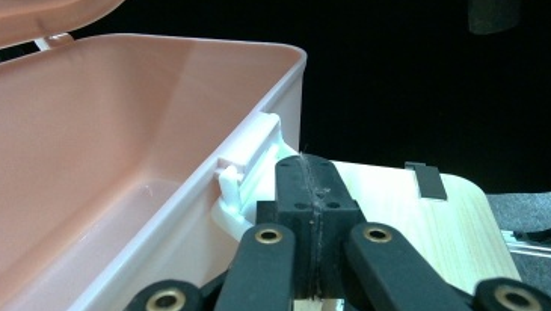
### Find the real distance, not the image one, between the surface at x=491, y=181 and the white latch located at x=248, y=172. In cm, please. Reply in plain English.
distance from the surface at x=491, y=181 to the white latch located at x=248, y=172 is roughly 122.2 centimetres

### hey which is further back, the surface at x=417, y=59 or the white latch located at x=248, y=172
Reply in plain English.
Ranking the surface at x=417, y=59 and the white latch located at x=248, y=172 by depth, the farther comes out as the surface at x=417, y=59.

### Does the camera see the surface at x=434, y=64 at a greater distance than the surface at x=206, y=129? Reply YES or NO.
YES

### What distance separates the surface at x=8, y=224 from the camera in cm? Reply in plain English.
The depth of the surface at x=8, y=224 is 20.1 centimetres.

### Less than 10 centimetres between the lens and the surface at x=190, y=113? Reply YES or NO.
NO

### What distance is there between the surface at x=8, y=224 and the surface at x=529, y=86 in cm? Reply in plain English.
The vector from the surface at x=8, y=224 to the surface at x=529, y=86 has a length of 113.4 centimetres.

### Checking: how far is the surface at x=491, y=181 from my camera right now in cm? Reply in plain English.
The estimated depth of the surface at x=491, y=181 from the camera is 107.2 centimetres.

